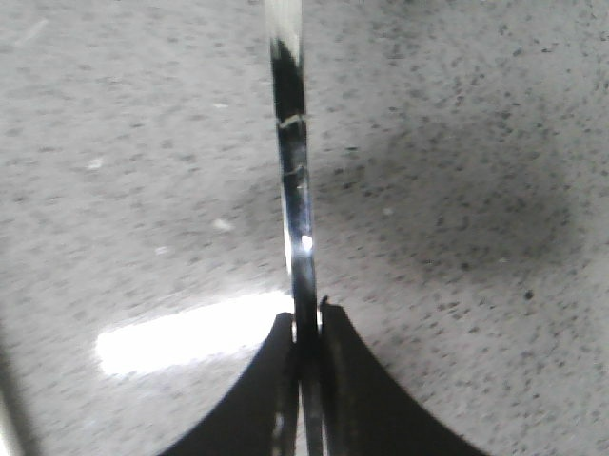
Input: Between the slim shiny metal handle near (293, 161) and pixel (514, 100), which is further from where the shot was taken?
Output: pixel (514, 100)
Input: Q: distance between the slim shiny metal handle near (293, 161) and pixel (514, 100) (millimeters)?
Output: 131
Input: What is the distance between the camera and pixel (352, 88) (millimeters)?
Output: 186
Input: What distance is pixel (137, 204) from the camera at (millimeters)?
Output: 196
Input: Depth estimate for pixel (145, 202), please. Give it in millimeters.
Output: 196
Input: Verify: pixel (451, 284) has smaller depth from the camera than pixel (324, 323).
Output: Nope.
